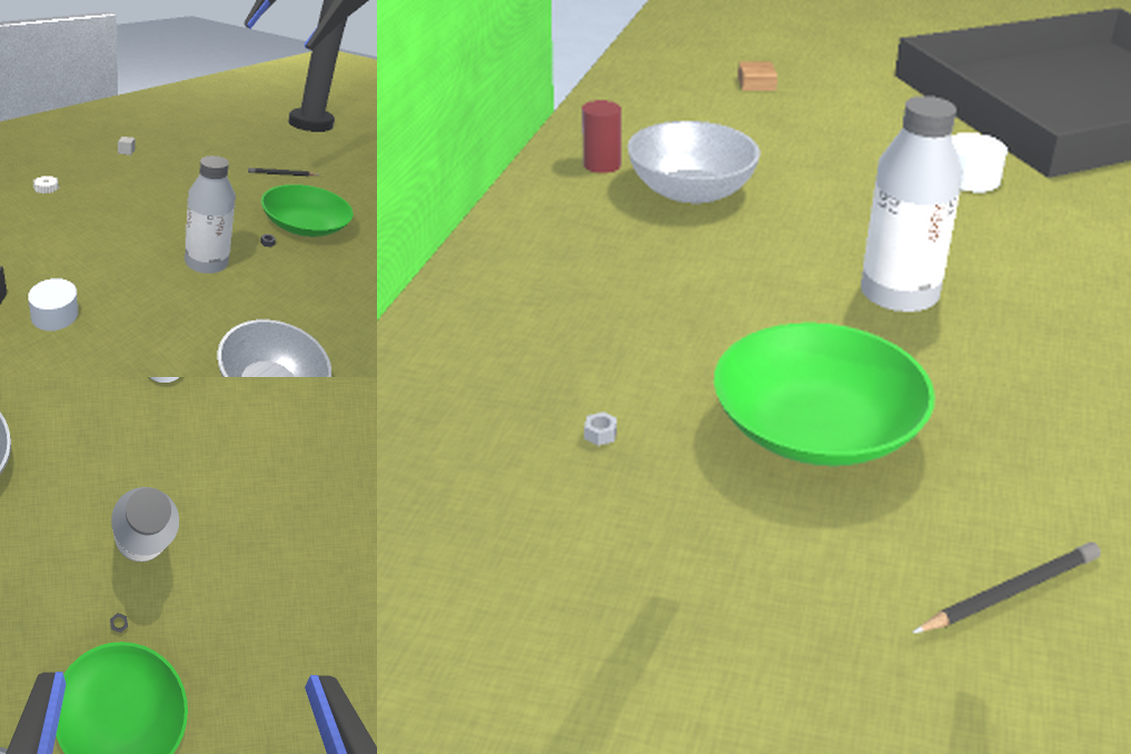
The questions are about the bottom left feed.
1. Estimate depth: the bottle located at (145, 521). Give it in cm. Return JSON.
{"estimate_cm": 24.3}
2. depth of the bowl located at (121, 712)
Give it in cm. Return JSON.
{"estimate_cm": 35.2}
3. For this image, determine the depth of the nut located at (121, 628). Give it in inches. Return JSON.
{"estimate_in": 13.9}
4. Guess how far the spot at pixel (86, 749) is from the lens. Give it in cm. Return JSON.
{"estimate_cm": 33.5}
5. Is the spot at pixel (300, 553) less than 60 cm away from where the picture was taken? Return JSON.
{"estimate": true}
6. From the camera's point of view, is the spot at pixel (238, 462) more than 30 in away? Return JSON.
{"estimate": false}
